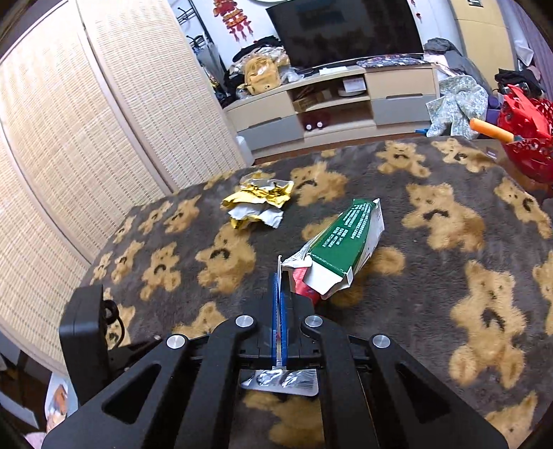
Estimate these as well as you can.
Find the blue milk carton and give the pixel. Not in the image.
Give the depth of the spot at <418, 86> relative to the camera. 36.2in.
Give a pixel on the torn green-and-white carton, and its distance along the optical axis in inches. <343, 247>, 5.4in
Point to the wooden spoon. Not visible.
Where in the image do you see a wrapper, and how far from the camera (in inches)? <259, 202>, 12.1in
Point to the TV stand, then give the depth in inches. <331, 97>, 50.3in
